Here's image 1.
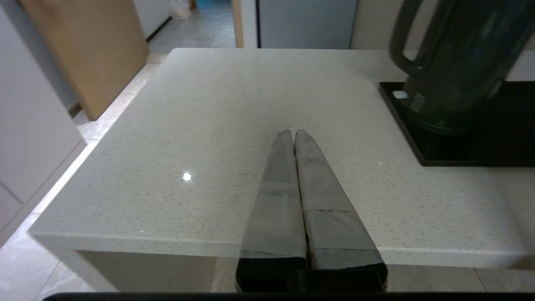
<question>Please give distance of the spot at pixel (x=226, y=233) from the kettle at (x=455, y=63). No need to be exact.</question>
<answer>42 cm.</answer>
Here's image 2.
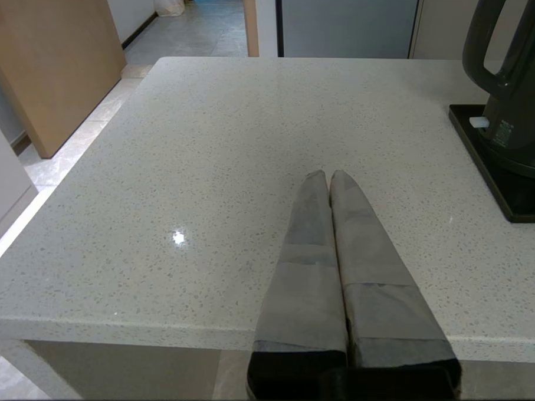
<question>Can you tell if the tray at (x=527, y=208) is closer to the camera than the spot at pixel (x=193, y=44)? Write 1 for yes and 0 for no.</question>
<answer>1</answer>
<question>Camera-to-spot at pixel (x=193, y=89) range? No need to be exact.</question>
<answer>68 cm.</answer>
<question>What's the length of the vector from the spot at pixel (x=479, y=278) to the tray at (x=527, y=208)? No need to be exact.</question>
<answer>12 cm.</answer>
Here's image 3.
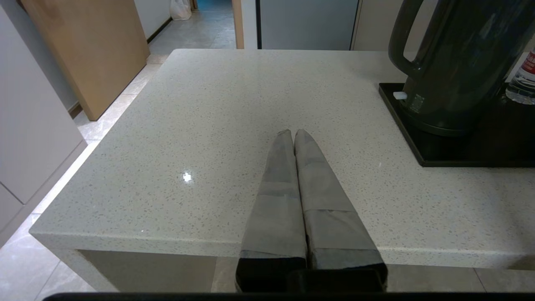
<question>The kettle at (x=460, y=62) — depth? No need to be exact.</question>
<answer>40 cm.</answer>
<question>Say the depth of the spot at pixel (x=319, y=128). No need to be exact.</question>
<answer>50 cm.</answer>
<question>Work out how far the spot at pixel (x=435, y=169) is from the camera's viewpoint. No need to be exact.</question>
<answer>42 cm.</answer>
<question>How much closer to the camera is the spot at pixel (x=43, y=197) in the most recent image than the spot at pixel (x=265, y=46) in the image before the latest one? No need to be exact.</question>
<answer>39 cm.</answer>
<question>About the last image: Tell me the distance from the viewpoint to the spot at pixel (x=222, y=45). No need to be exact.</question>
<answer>261 cm.</answer>
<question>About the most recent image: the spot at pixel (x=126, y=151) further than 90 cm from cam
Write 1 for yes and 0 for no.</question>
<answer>0</answer>
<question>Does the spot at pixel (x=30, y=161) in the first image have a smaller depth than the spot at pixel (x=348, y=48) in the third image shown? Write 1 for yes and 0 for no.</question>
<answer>1</answer>
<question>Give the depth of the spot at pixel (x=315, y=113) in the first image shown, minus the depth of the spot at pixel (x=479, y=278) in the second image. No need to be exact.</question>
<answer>17 cm.</answer>
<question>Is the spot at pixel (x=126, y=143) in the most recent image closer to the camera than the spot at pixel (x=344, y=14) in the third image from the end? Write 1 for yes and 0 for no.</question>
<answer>1</answer>
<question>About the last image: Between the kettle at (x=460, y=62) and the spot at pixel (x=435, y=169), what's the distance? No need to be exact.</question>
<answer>17 cm.</answer>
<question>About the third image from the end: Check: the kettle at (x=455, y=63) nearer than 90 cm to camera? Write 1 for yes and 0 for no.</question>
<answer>1</answer>
